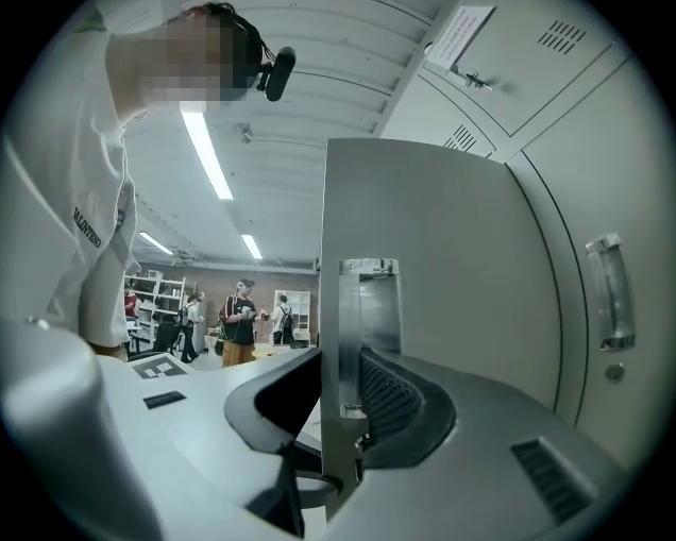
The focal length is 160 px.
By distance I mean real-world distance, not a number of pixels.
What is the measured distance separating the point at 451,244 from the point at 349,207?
8.9 centimetres

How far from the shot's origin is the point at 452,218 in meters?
0.117

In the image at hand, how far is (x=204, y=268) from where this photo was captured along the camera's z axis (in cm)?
425.5

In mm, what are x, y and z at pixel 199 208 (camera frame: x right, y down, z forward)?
(-2435, -1080, 2205)

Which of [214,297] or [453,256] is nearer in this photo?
[453,256]

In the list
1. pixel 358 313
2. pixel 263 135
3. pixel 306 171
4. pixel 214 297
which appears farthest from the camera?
pixel 214 297

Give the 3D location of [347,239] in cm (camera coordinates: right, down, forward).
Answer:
(0.7, -2.3, 11.8)

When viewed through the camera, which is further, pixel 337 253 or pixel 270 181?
pixel 270 181

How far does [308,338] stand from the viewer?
14.227 ft

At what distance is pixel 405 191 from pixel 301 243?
12.701ft

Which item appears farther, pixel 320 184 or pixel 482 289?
pixel 320 184

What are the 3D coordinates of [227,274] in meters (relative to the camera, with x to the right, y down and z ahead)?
(-3.374, 0.132, 4.384)

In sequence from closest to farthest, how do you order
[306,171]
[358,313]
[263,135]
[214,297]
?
[358,313]
[263,135]
[306,171]
[214,297]

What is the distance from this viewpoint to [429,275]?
0.367ft

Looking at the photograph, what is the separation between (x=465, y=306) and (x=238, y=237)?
13.264 ft

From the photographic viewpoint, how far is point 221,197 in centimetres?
160.1

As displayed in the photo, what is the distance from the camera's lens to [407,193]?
0.121 metres

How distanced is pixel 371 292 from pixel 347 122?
184.6 centimetres

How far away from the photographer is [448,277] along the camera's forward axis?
0.112m

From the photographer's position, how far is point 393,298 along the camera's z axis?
0.111 meters

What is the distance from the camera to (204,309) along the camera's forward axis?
390.4cm

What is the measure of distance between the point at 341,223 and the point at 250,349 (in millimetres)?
2553

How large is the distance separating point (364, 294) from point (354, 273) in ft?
0.054
